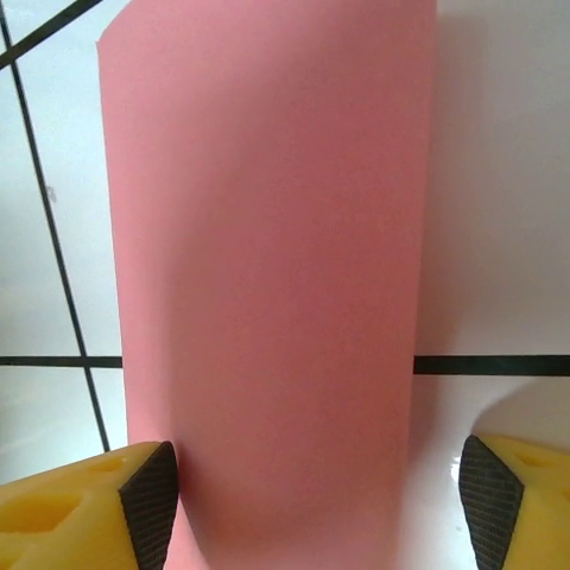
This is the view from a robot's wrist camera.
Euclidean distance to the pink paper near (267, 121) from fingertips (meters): 0.065
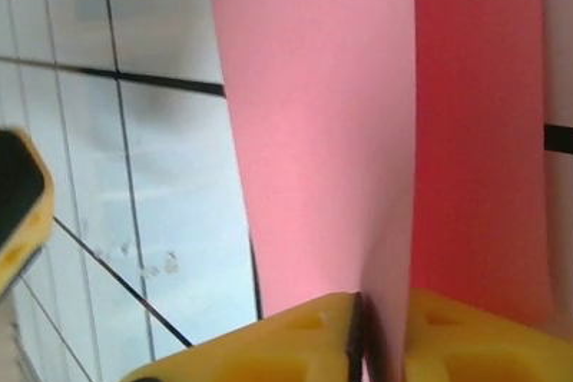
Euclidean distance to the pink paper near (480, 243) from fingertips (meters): 0.021
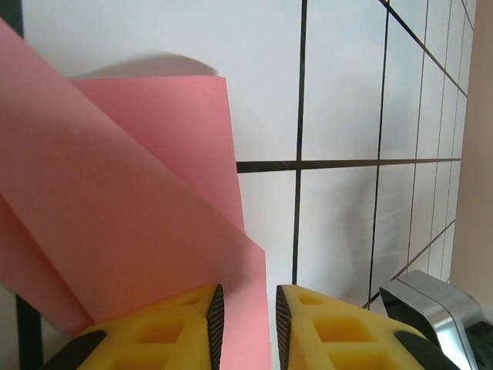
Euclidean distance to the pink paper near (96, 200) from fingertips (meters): 0.054
